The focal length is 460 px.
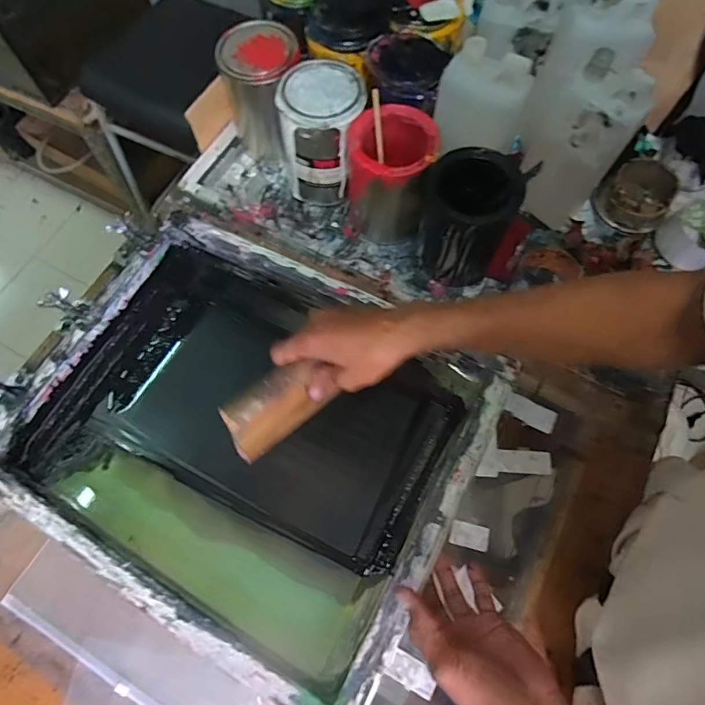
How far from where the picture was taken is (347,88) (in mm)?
561

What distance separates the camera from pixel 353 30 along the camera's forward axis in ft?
1.931

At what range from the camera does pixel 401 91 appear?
1.885 feet

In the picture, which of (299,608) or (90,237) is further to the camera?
(90,237)

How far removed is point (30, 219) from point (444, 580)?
1759 millimetres

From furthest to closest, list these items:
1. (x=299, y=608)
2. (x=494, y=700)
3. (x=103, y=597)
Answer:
(x=103, y=597), (x=299, y=608), (x=494, y=700)

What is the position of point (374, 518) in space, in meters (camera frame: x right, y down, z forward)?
(0.023, 0.177, 0.490)

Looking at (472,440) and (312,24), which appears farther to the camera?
(312,24)

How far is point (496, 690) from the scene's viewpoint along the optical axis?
334 mm

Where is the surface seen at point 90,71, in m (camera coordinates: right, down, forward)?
(-0.480, -0.514, 0.841)

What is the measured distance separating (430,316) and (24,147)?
61.26 inches

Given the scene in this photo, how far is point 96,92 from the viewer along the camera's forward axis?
2.885ft

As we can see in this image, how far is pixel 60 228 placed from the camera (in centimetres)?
154.1

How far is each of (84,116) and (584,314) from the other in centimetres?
117.8

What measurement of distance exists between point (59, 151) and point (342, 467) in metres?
1.375

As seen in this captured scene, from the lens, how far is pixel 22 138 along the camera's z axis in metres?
1.362

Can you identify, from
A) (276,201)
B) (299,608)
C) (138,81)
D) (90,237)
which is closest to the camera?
(299,608)

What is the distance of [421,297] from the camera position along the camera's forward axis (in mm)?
632

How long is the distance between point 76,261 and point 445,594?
1.555 meters

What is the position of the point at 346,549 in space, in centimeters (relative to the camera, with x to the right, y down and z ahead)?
(-0.6, 20.4, 47.9)

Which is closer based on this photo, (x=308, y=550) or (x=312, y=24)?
(x=308, y=550)

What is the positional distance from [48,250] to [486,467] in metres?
1.591

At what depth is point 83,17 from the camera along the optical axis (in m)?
0.972
